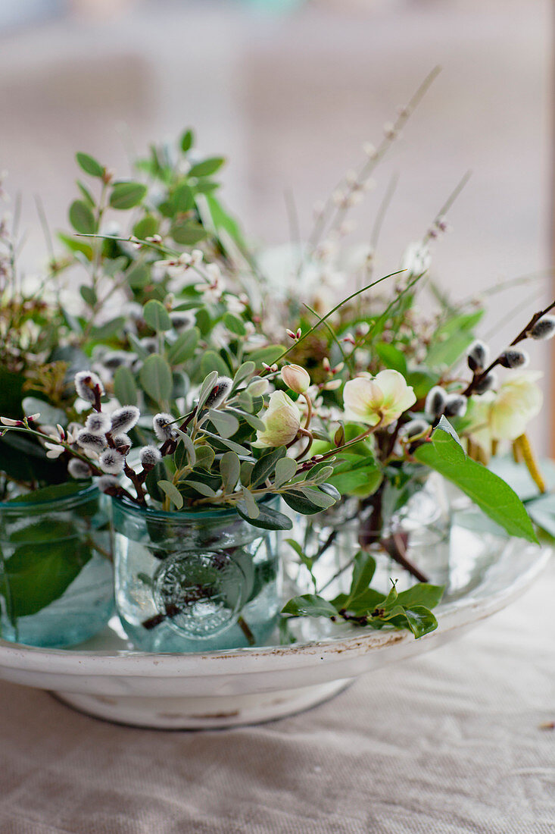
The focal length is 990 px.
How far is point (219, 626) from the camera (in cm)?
46.5
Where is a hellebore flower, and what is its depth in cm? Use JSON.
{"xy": [506, 409], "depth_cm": 51.2}
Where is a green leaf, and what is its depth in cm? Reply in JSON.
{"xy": [475, 481], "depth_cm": 46.5}
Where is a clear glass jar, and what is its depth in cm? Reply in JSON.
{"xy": [194, 578], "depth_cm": 45.1}
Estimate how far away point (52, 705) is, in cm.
55.7
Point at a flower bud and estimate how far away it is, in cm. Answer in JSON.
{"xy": [279, 421], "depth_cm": 42.6}
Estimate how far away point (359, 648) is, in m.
0.462
